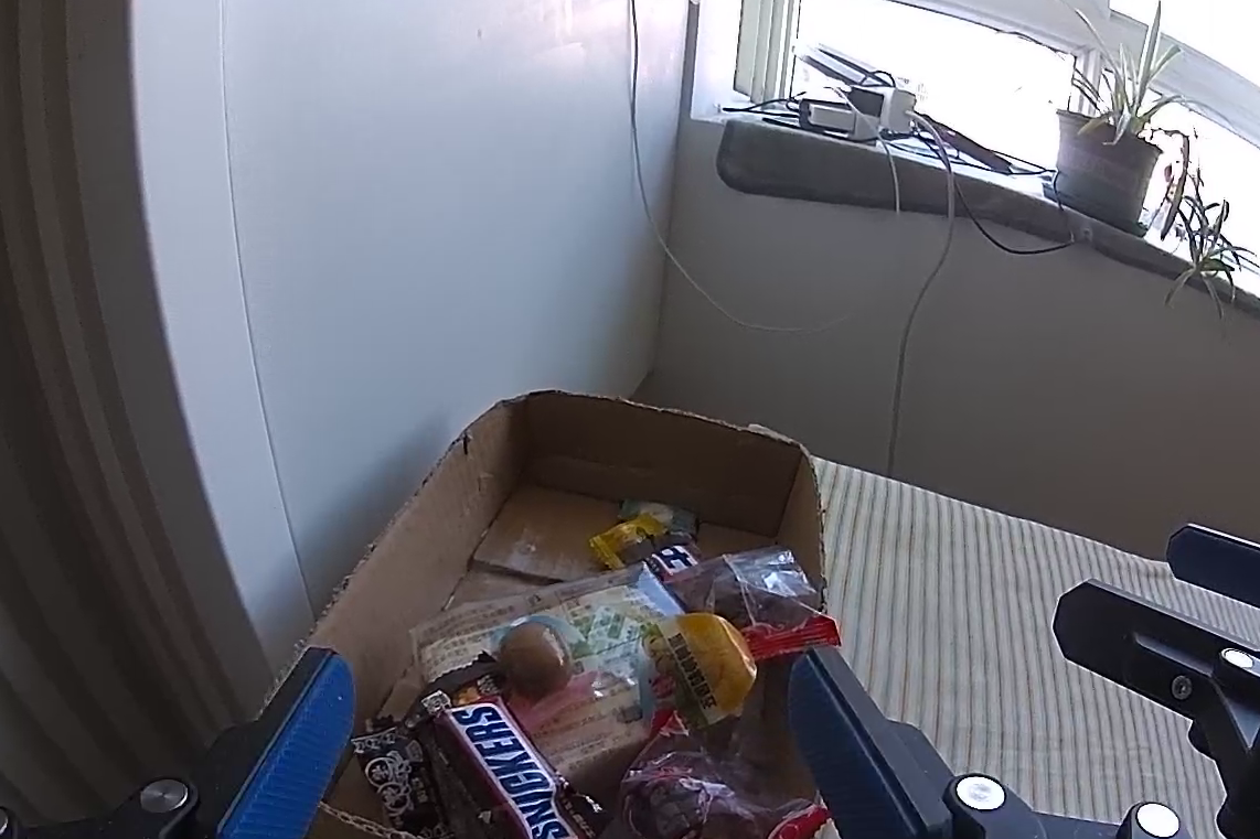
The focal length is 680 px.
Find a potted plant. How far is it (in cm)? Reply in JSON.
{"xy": [1109, 158], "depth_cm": 50.8}
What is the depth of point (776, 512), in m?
0.36
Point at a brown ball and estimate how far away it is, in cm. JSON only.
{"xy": [532, 656], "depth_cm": 22.6}
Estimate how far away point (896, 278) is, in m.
0.66
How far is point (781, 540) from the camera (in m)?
0.35
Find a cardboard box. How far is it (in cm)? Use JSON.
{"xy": [508, 512], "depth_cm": 36.9}
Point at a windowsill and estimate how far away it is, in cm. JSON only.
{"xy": [759, 158], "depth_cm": 66.0}
